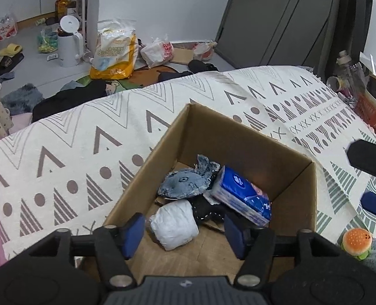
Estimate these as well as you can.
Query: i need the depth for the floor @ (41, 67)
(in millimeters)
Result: 1039 millimeters
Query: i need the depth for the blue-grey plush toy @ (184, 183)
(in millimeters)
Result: 225 millimeters
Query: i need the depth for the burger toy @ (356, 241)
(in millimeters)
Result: 215 millimeters
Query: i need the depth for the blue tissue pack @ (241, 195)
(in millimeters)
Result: 221 millimeters
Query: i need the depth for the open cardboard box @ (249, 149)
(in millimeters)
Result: 231 millimeters
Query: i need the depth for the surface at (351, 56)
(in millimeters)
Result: 574 millimeters
